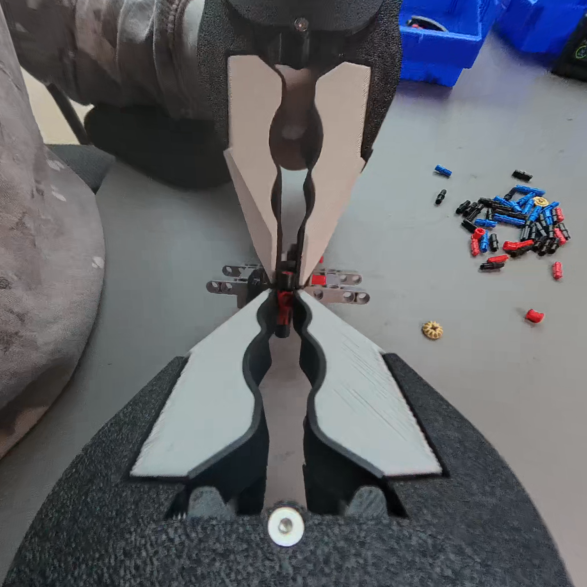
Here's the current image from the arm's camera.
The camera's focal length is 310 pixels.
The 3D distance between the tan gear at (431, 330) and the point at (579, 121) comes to 35.9 centimetres.
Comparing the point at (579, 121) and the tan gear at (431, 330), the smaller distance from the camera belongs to the tan gear at (431, 330).
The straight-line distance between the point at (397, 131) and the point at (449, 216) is 13.3 centimetres.
